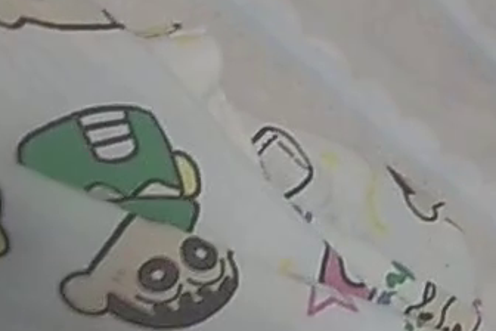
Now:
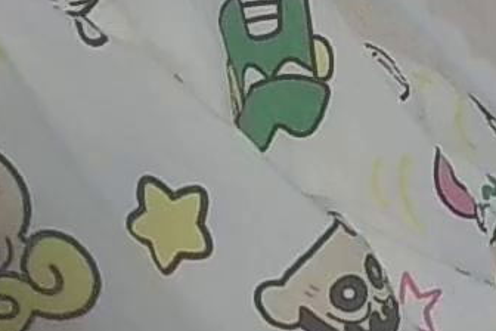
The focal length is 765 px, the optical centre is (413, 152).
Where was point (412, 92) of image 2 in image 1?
[316, 175]
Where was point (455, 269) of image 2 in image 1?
out of view
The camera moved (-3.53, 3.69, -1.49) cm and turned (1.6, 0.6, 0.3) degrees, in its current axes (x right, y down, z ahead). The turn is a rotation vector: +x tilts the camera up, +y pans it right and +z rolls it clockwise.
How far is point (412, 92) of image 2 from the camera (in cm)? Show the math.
Match in image 1: (316, 175)
Lens distortion: small
Corrected for the turn = (316, 175) rotated by (-1.6, -0.6, -0.3) degrees = (308, 197)
Shift in y = 197 - 92 = 105 px
Pixels from centre = 197 - 152 = 45 px
Depth = (focal length * move down - pixels from centre * move ahead) / shift = (765 * 3.69 - 45 * (-1.49)) / 105 = (2822.85 - (-67.05)) / 105 = 2889.9 / 105 = 27.5 cm
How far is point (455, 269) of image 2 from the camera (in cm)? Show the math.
Match in image 1: out of view, so can't triangulate
Depth: about 25.6 cm
